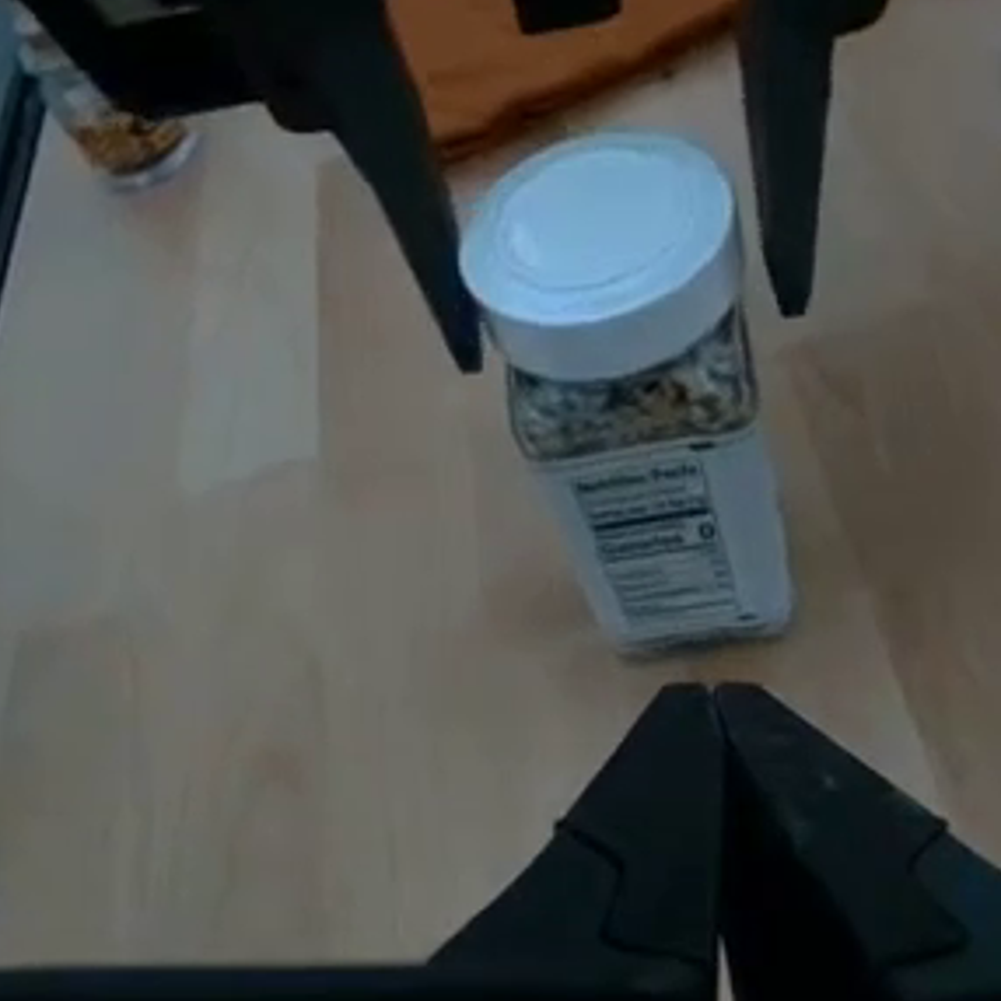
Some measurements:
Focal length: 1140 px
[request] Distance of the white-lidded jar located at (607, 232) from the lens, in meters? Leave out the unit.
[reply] 0.180
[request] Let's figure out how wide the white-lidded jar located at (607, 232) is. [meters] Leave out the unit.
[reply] 0.041
